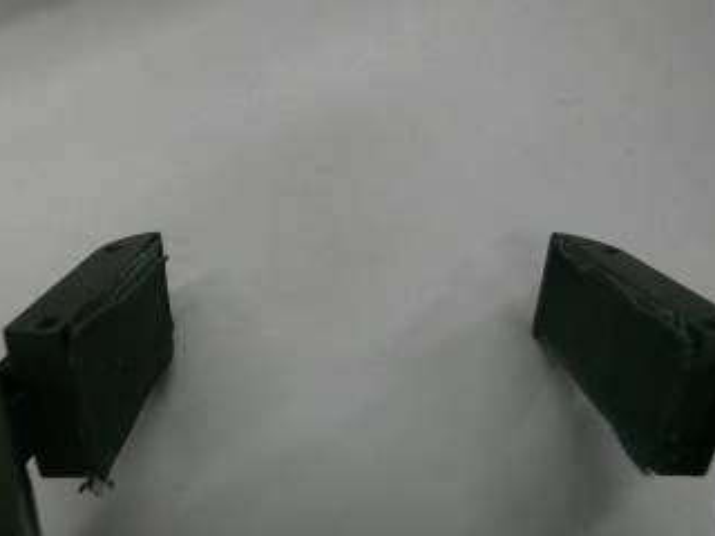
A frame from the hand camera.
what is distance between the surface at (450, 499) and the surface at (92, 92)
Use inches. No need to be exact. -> about 5 in
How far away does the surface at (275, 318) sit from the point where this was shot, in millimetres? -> about 106 mm
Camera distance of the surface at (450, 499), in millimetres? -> about 93 mm
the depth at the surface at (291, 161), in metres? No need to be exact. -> about 0.12 m
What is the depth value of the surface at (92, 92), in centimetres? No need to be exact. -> about 13 cm
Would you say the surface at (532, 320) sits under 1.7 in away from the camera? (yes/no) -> no
